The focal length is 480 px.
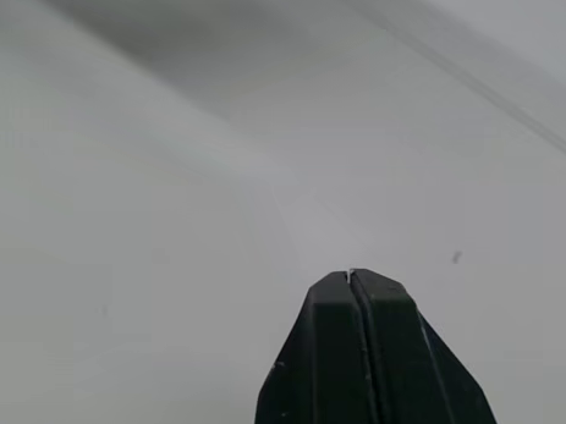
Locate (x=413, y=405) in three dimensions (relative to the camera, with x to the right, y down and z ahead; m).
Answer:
(0.016, 0.024, 0.058)

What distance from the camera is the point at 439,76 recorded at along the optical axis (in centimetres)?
25.8

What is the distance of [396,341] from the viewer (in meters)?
0.066

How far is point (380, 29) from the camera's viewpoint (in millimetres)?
271

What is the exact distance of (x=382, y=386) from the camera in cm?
6.0

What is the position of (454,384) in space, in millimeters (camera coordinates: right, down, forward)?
(23, 23, 63)

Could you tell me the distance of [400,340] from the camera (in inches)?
2.61

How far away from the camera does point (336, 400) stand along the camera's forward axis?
0.059 m

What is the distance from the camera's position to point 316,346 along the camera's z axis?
6.6 centimetres

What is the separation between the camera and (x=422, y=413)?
0.188ft

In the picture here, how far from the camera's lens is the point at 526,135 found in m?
0.240

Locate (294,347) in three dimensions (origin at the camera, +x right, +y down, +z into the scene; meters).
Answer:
(0.002, 0.020, 0.072)
